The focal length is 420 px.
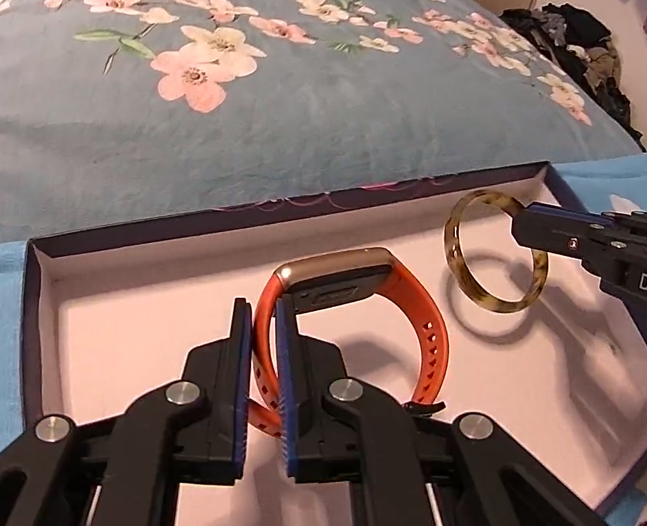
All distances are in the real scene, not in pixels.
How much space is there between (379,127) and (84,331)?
0.324m

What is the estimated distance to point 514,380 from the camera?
191 millimetres

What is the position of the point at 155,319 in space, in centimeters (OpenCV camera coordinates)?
(-6.9, 2.5, 16.7)

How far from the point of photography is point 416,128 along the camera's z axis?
1.340 feet

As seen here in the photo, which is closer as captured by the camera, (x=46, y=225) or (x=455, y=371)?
(x=455, y=371)

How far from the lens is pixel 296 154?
34.8 centimetres

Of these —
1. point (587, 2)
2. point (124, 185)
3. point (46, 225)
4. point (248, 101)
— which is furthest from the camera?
point (587, 2)

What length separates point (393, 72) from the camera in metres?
0.488

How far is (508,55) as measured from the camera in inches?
26.20

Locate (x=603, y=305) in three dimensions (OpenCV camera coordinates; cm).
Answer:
(18.4, 3.5, 23.2)

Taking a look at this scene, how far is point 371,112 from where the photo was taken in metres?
0.398

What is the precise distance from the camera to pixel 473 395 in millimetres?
182

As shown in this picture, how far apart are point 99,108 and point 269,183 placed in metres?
0.156

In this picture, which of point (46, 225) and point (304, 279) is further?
point (46, 225)

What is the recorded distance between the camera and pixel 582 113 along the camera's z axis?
23.56 inches

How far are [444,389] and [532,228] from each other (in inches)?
3.32

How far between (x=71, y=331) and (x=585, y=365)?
0.263 metres

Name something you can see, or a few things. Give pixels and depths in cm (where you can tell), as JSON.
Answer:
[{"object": "bed", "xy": [187, 116], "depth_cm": 32.5}, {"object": "orange smartwatch", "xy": [352, 308]}]
